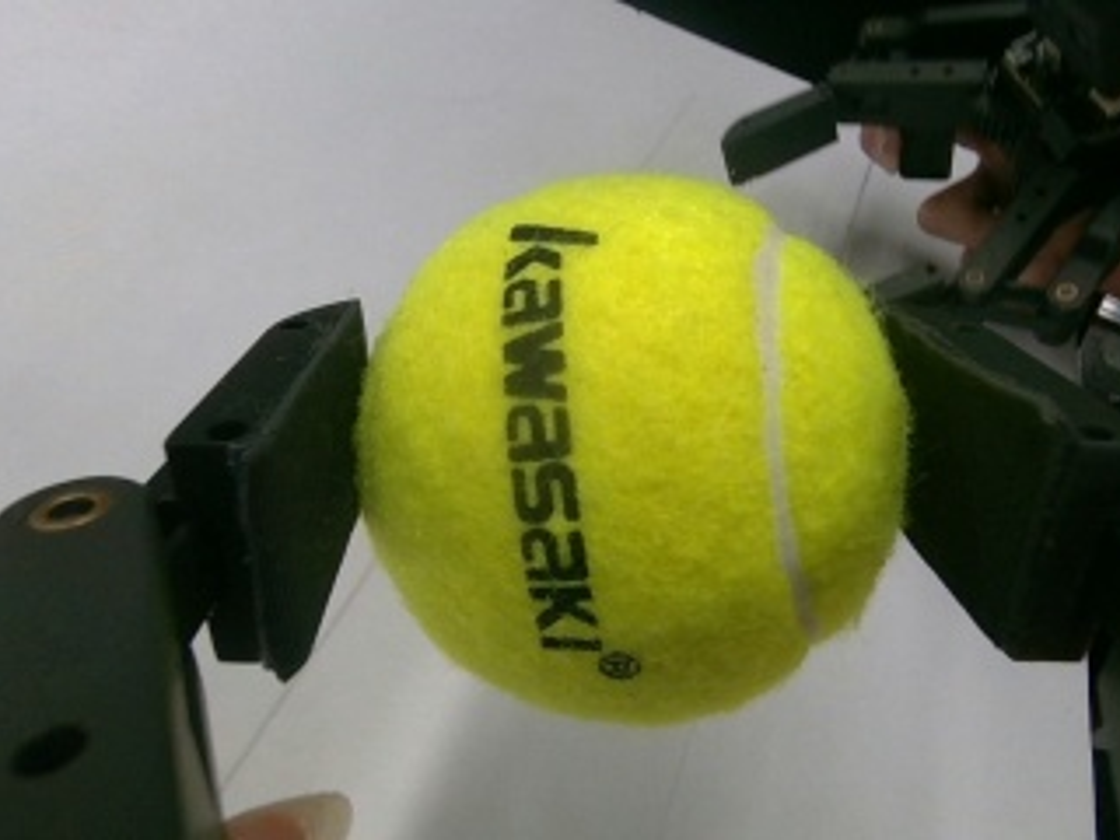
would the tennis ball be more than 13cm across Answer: nope
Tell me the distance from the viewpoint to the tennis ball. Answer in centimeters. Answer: 6.2
